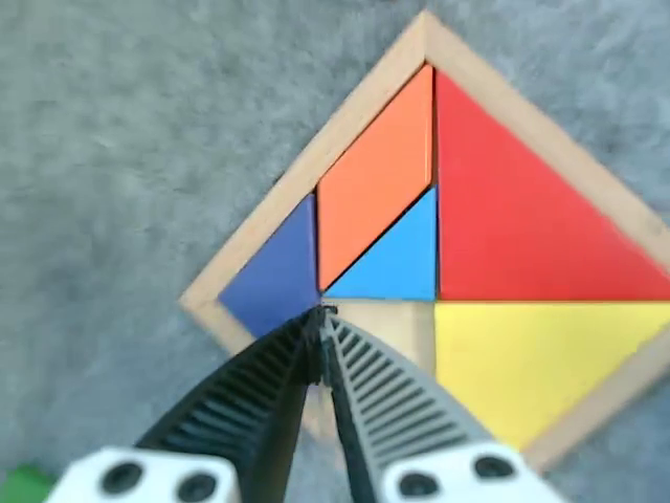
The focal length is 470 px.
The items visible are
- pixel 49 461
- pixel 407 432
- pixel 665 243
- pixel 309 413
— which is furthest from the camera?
pixel 49 461

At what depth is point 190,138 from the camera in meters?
0.17

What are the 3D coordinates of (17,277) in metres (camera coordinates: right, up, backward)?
(-0.125, -0.010, -0.187)

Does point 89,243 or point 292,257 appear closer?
point 292,257

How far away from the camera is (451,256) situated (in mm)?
142

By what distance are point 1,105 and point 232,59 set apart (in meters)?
0.10

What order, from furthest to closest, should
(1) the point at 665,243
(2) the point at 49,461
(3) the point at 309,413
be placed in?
1. (2) the point at 49,461
2. (3) the point at 309,413
3. (1) the point at 665,243

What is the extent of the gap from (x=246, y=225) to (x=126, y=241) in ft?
0.17

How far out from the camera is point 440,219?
141mm

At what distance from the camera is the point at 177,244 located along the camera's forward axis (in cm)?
17.1

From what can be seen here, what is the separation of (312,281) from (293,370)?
0.05 m

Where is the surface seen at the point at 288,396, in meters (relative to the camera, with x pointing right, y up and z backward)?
(-0.010, -0.031, -0.101)

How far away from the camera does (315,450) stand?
6.60 inches

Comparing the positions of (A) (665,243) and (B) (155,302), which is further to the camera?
(B) (155,302)

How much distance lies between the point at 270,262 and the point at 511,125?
0.274 feet

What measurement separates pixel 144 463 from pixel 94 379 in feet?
0.42

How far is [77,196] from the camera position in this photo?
6.98 inches

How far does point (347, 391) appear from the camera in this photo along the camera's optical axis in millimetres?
96

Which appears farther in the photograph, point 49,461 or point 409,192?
point 49,461

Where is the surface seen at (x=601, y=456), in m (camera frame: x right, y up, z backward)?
(0.084, -0.064, -0.148)

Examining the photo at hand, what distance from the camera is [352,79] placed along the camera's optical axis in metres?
0.15

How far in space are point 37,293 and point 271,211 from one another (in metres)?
0.10

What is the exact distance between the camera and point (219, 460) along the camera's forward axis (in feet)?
0.25
